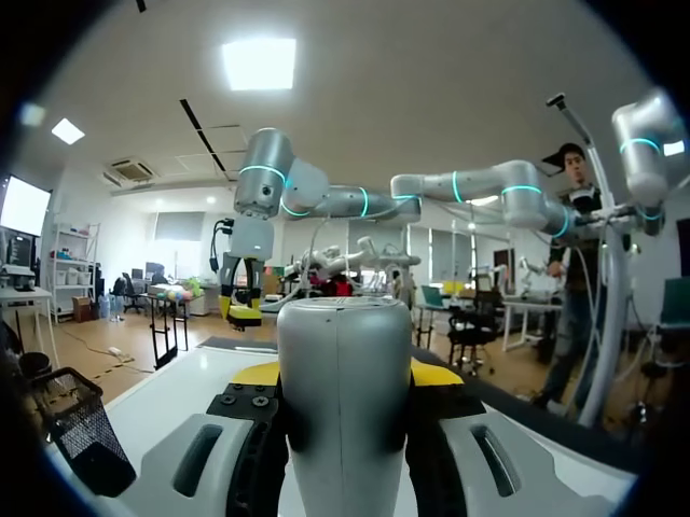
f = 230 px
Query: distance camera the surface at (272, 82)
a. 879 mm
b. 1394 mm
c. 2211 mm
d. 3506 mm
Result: b
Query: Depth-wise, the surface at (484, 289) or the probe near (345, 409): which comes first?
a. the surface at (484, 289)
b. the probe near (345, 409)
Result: b
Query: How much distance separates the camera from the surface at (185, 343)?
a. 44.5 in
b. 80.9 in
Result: b
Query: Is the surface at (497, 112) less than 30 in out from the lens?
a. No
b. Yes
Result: a
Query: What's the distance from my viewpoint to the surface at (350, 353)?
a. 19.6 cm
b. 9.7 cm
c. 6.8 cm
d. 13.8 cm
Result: c
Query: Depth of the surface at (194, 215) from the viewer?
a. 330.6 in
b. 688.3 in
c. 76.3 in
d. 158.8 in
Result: d
